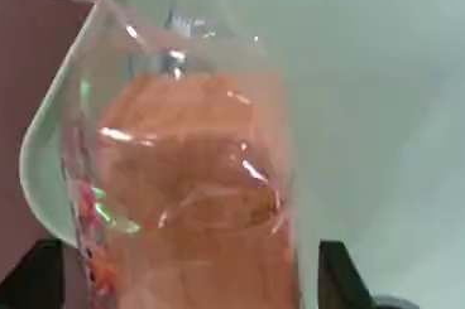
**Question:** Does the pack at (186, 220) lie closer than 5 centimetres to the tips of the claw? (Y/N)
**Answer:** Y

